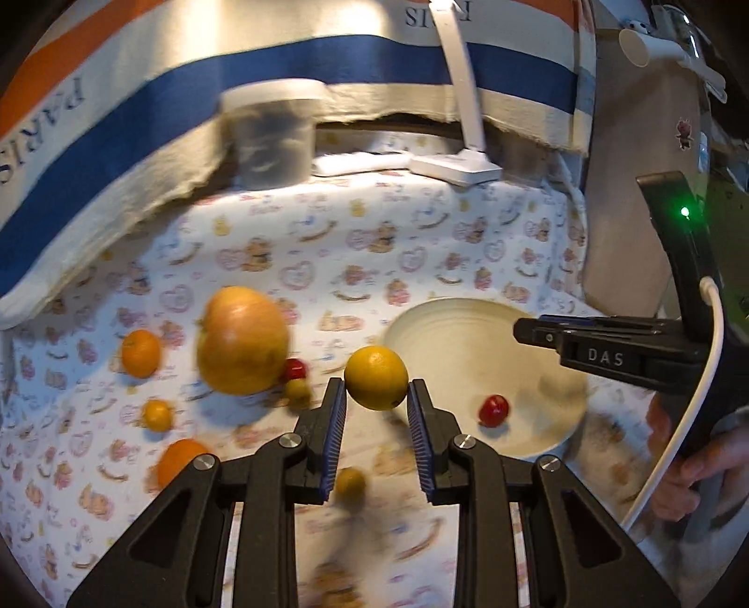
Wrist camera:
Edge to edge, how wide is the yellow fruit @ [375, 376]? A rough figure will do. about 3 centimeters
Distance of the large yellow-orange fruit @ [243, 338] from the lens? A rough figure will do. about 18 centimeters
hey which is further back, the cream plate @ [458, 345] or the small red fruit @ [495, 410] the cream plate
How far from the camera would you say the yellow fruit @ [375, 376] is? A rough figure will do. about 12 centimeters
